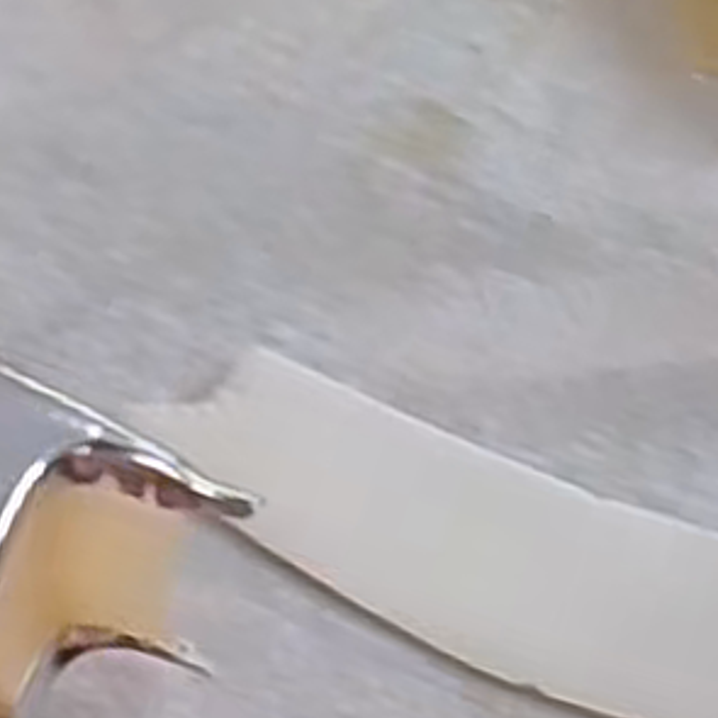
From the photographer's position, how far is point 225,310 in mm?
302

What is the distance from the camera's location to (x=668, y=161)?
306 mm

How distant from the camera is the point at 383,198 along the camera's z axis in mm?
303

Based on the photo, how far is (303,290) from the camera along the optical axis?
0.302 metres

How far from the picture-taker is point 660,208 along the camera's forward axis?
30.2 cm

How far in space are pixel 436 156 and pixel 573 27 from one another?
3.7cm

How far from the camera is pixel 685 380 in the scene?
0.958ft

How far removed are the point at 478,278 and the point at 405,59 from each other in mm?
43

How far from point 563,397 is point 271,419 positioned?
5.1 cm

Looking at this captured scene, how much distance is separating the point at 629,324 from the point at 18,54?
0.121 m

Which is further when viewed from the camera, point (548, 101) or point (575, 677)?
point (548, 101)

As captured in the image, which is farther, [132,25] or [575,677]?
[132,25]

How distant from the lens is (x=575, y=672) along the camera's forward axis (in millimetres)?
279

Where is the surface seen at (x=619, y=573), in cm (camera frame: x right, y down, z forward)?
(4.3, 3.5, 28.1)

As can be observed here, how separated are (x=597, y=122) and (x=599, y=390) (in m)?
0.051

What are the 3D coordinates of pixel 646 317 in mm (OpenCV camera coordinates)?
(51, -7, 296)

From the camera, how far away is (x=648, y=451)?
0.956 feet

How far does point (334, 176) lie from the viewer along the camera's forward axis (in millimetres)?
303

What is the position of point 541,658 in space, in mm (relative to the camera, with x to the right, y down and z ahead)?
(30, 49, 280)

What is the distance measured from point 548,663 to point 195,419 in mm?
73
